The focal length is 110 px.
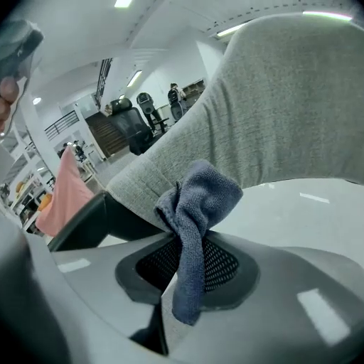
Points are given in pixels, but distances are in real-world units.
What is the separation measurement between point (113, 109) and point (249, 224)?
1.840m

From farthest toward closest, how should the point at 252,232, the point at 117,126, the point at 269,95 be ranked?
the point at 117,126, the point at 252,232, the point at 269,95

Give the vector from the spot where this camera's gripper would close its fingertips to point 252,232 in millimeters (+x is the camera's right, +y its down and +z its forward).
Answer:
(412, 255, 429)

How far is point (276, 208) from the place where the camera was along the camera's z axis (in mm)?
547

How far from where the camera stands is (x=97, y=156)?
11.176ft

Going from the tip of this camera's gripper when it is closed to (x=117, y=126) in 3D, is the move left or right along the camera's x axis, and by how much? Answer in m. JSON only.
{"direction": "left", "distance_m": 0.837}

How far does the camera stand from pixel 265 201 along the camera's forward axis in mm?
607

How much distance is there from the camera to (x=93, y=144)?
3146 millimetres

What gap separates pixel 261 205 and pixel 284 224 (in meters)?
0.192

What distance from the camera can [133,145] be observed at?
3.905ft

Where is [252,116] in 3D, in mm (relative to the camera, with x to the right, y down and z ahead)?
(85, -80, 102)

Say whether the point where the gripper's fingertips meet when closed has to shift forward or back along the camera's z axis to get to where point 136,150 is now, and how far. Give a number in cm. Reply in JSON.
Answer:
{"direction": "forward", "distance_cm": 109.3}

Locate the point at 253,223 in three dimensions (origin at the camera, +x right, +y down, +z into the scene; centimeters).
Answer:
(43.7, 26.2, 56.2)

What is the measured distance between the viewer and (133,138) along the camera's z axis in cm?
111.0

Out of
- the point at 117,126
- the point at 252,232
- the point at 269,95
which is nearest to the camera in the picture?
the point at 269,95

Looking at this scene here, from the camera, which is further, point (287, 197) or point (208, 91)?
point (287, 197)

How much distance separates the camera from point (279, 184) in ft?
2.109

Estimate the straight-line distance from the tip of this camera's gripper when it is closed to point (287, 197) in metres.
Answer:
0.853

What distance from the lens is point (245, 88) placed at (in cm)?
8.6

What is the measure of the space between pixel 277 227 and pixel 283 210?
5.01 inches

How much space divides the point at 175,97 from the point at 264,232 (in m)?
2.877

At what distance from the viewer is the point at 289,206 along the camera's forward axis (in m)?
0.509

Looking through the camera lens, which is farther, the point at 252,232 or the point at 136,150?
the point at 136,150

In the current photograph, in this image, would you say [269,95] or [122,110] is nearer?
[269,95]

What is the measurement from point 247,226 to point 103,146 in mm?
4993

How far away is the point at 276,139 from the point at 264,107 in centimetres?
4.4

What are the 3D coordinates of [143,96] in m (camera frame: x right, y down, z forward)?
(-1.064, -2.295, 2.368)
